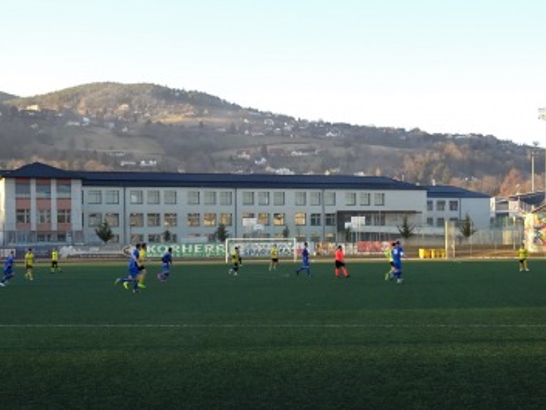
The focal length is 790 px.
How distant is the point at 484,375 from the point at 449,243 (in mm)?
60873

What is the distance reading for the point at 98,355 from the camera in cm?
1193

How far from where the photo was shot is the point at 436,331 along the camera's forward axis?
1449cm

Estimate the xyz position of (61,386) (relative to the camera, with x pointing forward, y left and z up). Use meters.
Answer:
(9.53, 2.58, -2.21)

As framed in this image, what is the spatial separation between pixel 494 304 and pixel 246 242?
48809mm

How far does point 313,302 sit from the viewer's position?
70.0 feet

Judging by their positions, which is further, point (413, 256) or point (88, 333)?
point (413, 256)

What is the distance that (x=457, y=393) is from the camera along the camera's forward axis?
8.94 m

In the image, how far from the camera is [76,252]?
68.1 meters

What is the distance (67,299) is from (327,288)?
29.2 ft

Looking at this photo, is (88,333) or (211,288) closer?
(88,333)

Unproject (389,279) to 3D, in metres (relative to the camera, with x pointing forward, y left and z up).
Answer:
(32.53, -4.75, -3.05)

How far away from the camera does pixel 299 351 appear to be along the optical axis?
12.1 metres

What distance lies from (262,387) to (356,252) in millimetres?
60898

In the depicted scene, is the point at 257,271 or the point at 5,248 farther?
the point at 5,248

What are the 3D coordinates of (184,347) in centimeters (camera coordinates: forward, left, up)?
(1272, 143, -230)

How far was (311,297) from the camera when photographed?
23.0m

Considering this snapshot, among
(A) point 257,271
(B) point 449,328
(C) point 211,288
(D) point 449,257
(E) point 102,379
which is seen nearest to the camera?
(E) point 102,379

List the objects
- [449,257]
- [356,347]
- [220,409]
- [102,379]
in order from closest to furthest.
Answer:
[220,409] < [102,379] < [356,347] < [449,257]

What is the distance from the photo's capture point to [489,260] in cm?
5562

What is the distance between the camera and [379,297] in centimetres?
2276

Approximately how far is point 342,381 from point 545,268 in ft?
110

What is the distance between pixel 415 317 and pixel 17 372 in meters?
9.15
